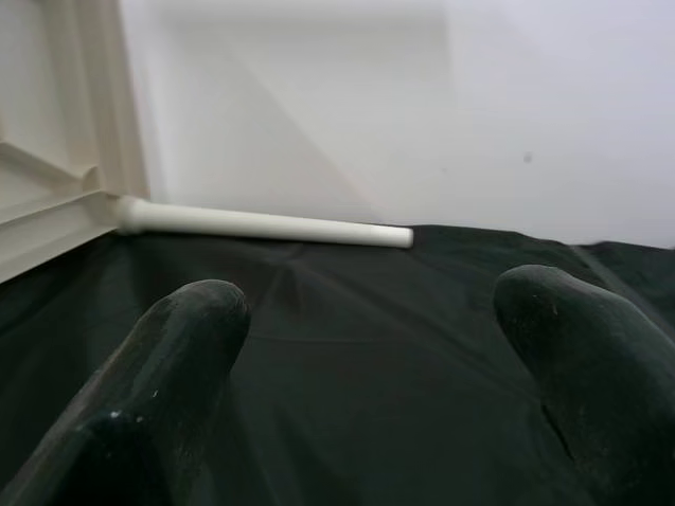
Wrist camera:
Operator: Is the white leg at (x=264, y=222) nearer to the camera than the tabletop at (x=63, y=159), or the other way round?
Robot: tabletop
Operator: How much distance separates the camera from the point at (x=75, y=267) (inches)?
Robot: 17.6
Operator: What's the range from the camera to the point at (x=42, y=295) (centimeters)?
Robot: 38.5
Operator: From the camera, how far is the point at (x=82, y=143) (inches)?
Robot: 18.8
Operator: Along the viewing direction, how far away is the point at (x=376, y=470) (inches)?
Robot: 10.5
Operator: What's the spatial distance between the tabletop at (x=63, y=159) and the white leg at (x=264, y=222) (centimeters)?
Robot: 23.7
